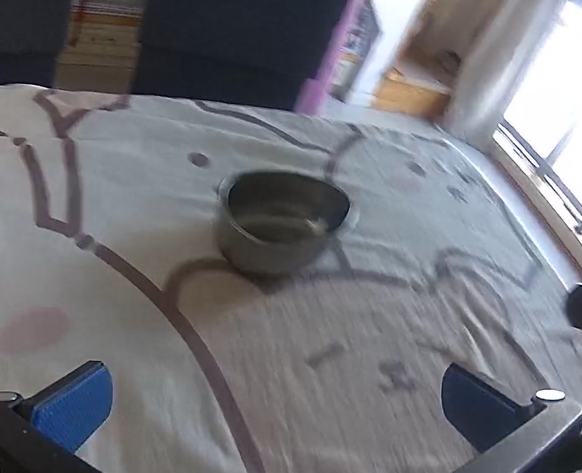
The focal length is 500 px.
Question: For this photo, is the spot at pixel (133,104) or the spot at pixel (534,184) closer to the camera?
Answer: The spot at pixel (133,104)

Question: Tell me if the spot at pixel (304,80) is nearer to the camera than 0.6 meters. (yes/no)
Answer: No

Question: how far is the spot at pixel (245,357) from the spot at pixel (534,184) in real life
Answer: Approximately 2.574 meters

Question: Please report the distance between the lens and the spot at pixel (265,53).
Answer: Approximately 0.960 meters

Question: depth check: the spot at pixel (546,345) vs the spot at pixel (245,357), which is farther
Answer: The spot at pixel (546,345)

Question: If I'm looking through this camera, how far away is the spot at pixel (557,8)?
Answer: Approximately 2.272 meters

